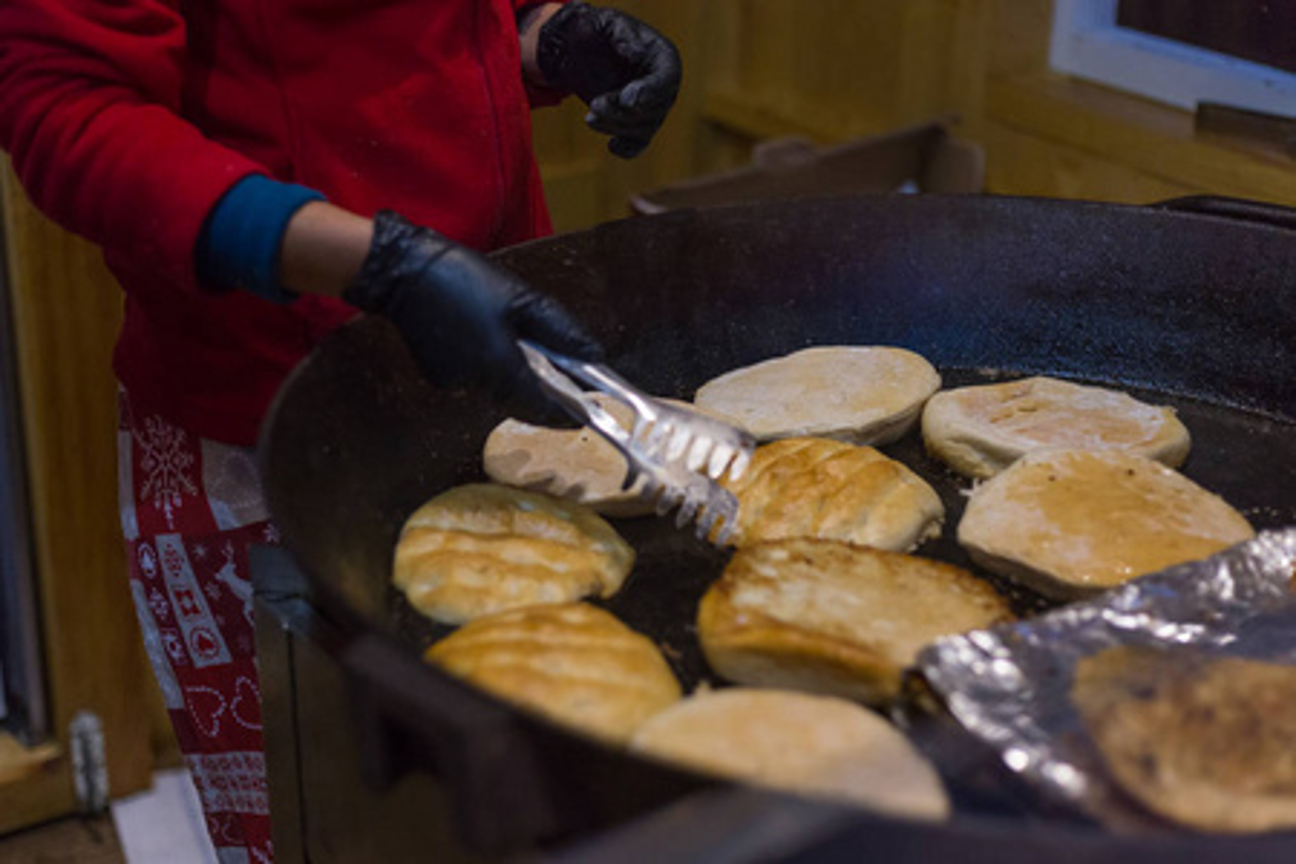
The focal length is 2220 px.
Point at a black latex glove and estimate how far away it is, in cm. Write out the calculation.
Position in the image: (465, 315)
Edges: (370, 249), (560, 410)
Size in the image = √((560 − 370)² + (410 − 249)²) = 249 px
True size ≈ 13.9 cm
Depth = focal length × true size ÷ size in the image = 2220 × 13.9 ÷ 249 = 123.9 cm
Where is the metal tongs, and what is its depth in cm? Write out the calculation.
Position in the image: (655, 442)
Edges: (519, 341), (735, 505)
Size in the image = √((735 − 519)² + (505 − 341)²) = 271 px
True size ≈ 15.8 cm
Depth = focal length × true size ÷ size in the image = 2220 × 15.8 ÷ 271 = 129.4 cm
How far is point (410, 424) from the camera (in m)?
1.422
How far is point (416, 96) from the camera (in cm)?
147.8
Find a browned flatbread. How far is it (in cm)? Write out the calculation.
Position in the image: (836, 617)
Edges: (698, 626), (1006, 606)
Size in the image = √((1006 − 698)² + (626 − 606)²) = 309 px
True size ≈ 17.2 cm
Depth = focal length × true size ÷ size in the image = 2220 × 17.2 ÷ 309 = 123.6 cm
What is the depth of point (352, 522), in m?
1.328
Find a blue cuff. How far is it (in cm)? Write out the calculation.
Position in the image: (249, 237)
Edges: (223, 289), (277, 182)
Size in the image = √((277 − 223)² + (289 − 182)²) = 120 px
True size ≈ 6.7 cm
Depth = focal length × true size ÷ size in the image = 2220 × 6.7 ÷ 120 = 124.0 cm
